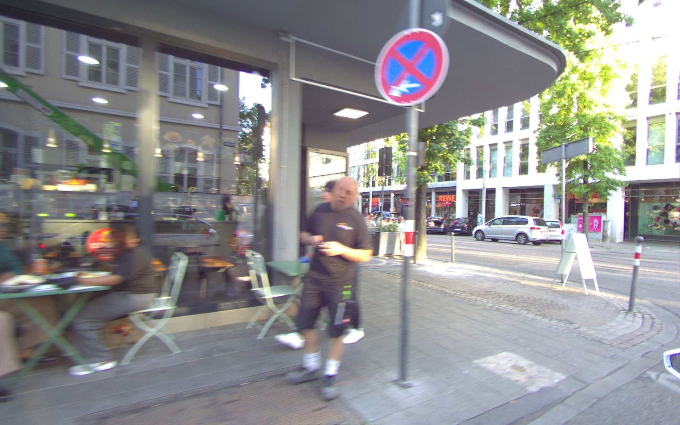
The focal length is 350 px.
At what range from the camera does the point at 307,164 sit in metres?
6.86

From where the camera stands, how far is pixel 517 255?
1359 cm

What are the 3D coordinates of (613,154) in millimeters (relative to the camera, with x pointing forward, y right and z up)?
(22442, 17453, 3738)

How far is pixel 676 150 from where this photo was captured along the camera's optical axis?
66.9ft

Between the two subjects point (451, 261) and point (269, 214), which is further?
point (451, 261)

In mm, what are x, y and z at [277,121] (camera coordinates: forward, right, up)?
(4359, -814, 1120)

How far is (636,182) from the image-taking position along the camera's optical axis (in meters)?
24.4

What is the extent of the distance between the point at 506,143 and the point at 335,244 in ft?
98.6

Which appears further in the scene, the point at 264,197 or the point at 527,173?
the point at 527,173

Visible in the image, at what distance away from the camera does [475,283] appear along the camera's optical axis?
739 cm

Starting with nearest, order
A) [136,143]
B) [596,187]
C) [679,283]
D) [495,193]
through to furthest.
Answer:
[136,143] < [679,283] < [596,187] < [495,193]

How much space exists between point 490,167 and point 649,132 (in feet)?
35.5

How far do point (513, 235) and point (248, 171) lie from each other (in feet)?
62.9

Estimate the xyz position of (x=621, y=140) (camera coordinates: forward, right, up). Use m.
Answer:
(24.26, 19.41, 4.96)

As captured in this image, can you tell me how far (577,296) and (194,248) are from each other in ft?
25.6

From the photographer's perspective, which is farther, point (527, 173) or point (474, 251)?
point (527, 173)

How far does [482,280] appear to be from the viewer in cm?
782

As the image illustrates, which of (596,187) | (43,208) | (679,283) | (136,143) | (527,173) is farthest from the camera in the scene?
(527,173)

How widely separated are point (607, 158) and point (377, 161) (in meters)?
14.9

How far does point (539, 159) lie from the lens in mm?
9020

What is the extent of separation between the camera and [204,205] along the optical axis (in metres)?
10.4

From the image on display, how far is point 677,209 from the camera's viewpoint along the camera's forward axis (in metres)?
22.6

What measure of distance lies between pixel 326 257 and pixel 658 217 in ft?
97.7
